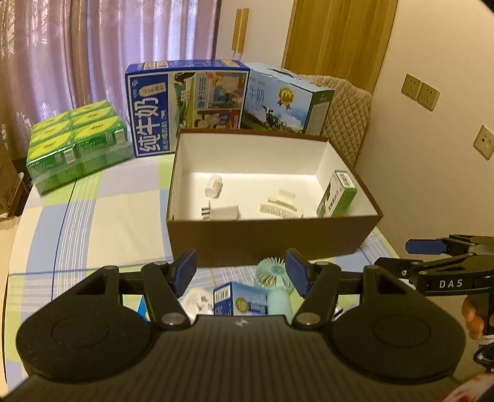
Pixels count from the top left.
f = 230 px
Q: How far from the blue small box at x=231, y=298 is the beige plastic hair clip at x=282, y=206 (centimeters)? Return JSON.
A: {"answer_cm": 23.2}
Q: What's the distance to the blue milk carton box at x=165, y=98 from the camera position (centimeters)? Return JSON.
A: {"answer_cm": 46.0}
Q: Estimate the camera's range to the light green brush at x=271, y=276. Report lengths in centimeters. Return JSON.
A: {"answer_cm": 31.8}
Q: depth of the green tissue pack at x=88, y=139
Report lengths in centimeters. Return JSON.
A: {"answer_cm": 42.0}
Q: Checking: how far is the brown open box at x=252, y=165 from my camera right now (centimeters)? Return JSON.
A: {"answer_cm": 53.2}
